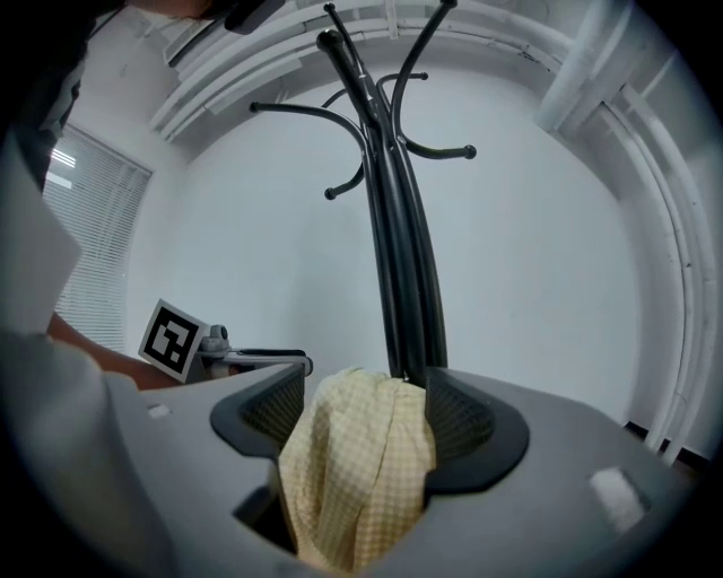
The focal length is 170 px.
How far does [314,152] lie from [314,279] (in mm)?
609

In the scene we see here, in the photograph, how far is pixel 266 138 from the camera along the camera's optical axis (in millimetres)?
761

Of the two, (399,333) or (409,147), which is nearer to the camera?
(399,333)

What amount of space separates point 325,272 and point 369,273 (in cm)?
15.2

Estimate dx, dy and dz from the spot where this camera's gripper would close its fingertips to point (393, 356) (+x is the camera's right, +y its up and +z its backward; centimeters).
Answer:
(3.1, -1.2, -4.1)

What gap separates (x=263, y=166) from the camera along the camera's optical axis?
714mm

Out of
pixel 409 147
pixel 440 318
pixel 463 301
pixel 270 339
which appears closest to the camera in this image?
pixel 440 318

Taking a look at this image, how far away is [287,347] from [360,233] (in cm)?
48.4

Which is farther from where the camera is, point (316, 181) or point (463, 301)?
point (316, 181)

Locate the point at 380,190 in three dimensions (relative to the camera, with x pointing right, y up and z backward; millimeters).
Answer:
(14, 100, -167)

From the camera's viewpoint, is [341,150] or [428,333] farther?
[341,150]

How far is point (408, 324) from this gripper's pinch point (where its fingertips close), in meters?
0.058

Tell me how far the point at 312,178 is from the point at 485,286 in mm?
779

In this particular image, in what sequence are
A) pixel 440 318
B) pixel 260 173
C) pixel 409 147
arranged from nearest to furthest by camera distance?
pixel 440 318 → pixel 409 147 → pixel 260 173

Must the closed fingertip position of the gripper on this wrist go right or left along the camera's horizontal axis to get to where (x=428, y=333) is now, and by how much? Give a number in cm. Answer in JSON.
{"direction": "right", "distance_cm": 6.0}

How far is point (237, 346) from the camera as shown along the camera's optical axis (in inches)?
23.63

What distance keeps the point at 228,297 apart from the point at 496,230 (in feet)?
3.616

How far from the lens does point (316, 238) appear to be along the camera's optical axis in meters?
0.596

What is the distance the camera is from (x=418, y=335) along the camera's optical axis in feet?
0.451

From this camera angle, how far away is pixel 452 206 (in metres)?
0.532

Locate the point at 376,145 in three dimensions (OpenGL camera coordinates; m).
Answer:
(0.011, 0.165, -0.168)

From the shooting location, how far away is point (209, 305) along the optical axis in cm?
65.5

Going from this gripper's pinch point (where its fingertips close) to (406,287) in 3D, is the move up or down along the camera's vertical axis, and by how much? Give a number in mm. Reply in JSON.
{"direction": "up", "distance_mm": 51}

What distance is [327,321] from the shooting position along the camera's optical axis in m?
0.553

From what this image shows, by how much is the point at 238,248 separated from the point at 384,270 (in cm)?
79.4

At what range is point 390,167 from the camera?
6.25 inches

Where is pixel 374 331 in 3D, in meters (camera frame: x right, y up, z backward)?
(0.023, -0.147, -0.525)
